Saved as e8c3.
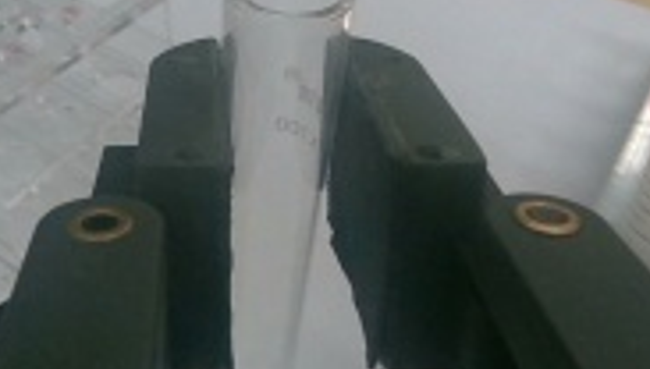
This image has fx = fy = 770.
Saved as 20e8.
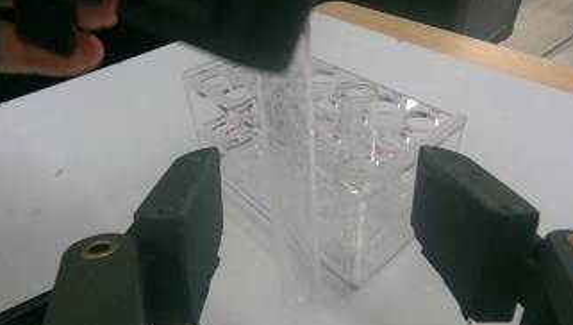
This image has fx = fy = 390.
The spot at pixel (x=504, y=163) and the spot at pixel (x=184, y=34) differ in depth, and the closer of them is the spot at pixel (x=184, y=34).
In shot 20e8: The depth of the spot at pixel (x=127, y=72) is 423 mm.
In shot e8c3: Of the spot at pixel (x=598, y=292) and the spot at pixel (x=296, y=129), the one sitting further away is the spot at pixel (x=296, y=129).
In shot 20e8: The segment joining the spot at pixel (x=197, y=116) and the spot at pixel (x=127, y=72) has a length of 201 mm.
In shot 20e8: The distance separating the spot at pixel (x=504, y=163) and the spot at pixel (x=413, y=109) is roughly 114 mm.
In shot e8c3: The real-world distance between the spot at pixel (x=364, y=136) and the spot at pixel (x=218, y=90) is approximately 18 mm.
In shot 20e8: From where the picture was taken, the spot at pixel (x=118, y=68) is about 432 mm away.
